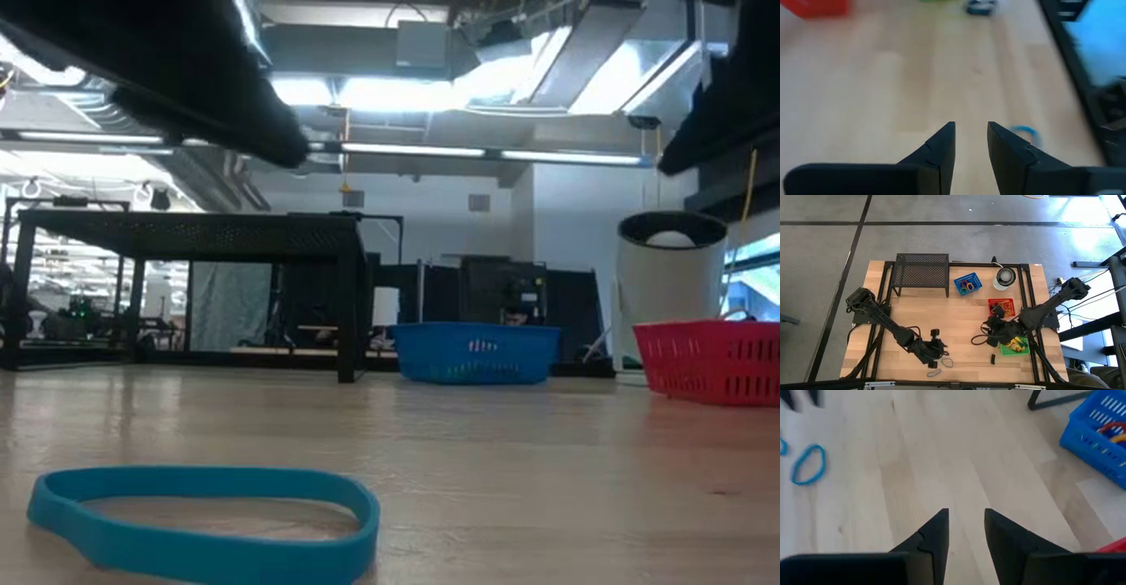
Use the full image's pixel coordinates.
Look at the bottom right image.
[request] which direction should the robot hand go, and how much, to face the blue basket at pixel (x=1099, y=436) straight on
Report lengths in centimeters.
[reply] right 19.0cm; up 3.7cm
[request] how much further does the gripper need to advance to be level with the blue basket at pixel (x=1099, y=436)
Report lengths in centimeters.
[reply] 15.1cm
